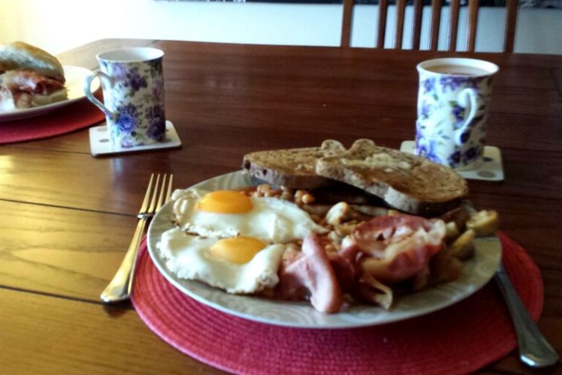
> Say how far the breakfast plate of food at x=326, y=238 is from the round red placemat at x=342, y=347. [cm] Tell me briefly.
11.2 cm
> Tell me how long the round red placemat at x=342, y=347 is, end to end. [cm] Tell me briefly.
Somewhere around 30.4 cm.
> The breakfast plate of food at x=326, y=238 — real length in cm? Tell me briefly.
29.7 cm.
